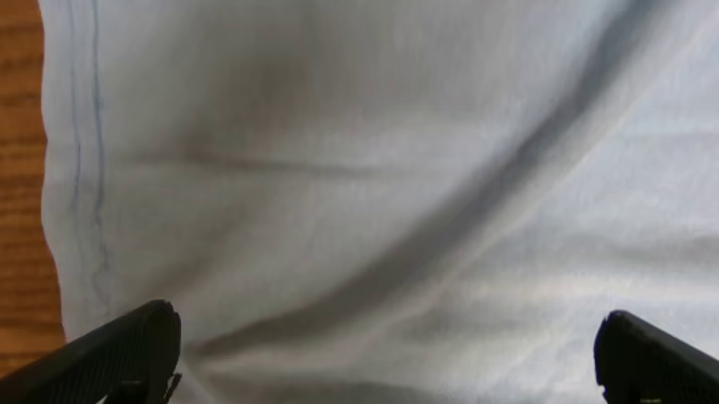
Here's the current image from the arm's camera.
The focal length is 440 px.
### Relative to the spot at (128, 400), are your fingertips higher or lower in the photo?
higher

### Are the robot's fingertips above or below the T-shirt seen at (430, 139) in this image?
below

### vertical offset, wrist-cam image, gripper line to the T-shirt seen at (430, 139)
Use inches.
0.6 in up

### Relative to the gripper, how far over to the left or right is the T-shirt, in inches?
0.5 in to the right

